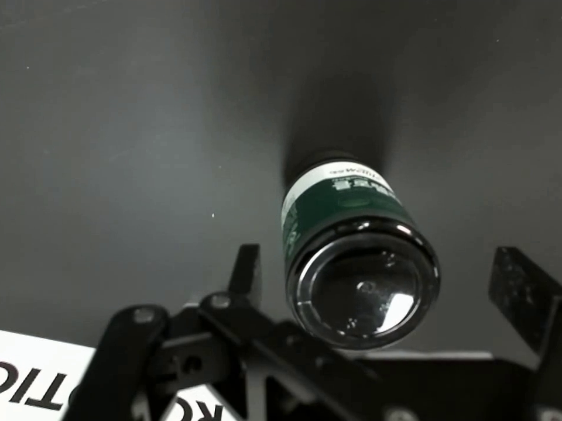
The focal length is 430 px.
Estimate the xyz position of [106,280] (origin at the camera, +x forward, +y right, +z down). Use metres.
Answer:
(0.299, -0.119, 0.048)

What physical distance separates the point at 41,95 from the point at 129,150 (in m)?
0.054

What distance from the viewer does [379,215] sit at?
0.543 feet

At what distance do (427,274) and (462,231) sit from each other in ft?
0.471

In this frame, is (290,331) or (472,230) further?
(472,230)

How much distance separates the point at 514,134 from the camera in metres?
0.267

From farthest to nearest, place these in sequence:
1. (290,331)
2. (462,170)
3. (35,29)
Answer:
(462,170) > (35,29) > (290,331)

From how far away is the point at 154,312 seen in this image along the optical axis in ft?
0.357

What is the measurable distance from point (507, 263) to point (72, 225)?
0.252 meters

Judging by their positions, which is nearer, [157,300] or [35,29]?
[35,29]

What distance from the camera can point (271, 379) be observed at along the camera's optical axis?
0.092 m

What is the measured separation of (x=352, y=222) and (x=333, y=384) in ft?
0.298

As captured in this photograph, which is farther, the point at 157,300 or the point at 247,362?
the point at 157,300

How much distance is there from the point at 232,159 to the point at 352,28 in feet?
0.337

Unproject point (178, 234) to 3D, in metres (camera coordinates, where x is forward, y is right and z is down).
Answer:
(0.286, -0.067, 0.016)

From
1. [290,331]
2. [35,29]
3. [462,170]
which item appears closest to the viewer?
[290,331]

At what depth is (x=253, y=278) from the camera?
0.426 ft

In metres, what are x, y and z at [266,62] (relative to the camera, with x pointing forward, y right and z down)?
(0.245, -0.008, -0.084)

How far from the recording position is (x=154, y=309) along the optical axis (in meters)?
0.111

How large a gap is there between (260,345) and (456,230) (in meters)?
0.240

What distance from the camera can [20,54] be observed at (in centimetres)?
24.0

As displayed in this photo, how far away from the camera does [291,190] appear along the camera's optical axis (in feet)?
0.740

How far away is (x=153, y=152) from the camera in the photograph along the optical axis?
0.263 meters
